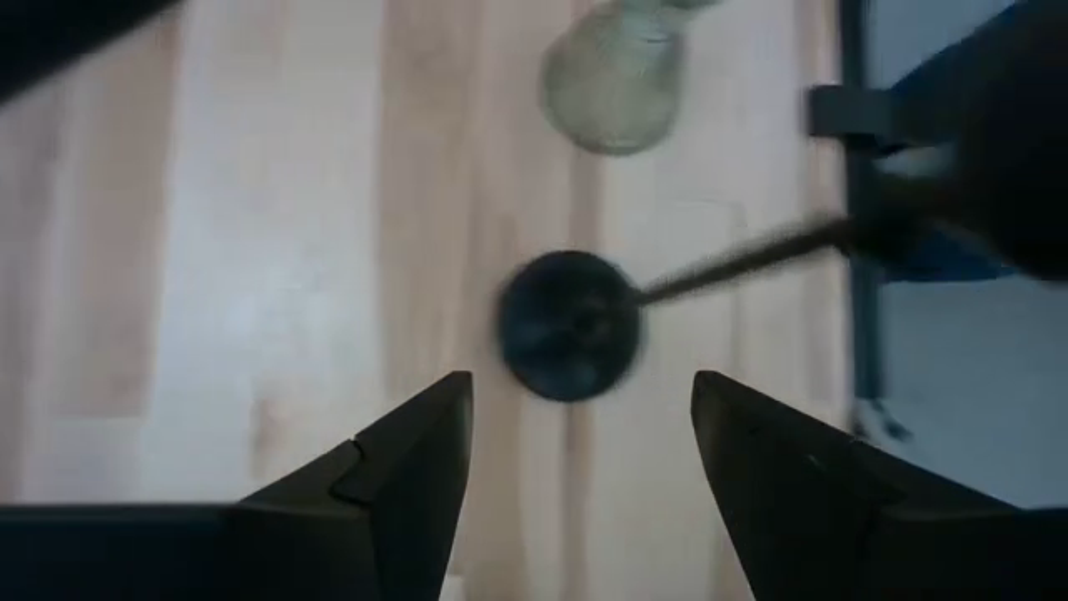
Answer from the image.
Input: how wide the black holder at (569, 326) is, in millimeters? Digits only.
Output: 70
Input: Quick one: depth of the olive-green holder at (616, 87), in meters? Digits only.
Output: 0.245
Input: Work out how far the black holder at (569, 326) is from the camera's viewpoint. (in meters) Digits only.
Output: 0.253
